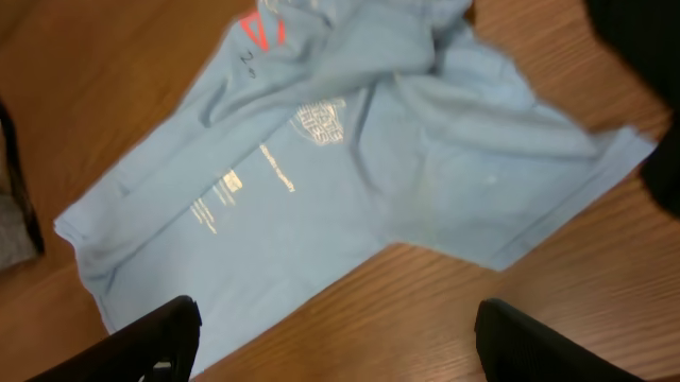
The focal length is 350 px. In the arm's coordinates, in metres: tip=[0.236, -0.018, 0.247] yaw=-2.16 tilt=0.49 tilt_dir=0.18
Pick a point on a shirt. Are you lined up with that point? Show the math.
Shirt: pixel (351, 180)
Where the gripper would land: (429, 205)
Error right in the image ≈ -0.080 m
Error up in the image ≈ 0.022 m
Image right, in the arm's axes = (cos(yaw), sin(yaw)) = (cos(-2.16), sin(-2.16)) = (-0.556, -0.831)
Image up, in the arm's axes = (-sin(yaw), cos(yaw)) = (0.831, -0.556)
Move = error right × image right + error up × image up = -0.080 × (-0.556, -0.831) + 0.022 × (0.831, -0.556) = (0.063, 0.054) m
Goal = tip + move = (0.236, -0.018) + (0.063, 0.054) = (0.299, 0.036) m
Length of the move = √(0.063² + 0.054²) = 0.083 m
Lined up (within 0.02 m)? 0.083 ≥ 0.02, so no
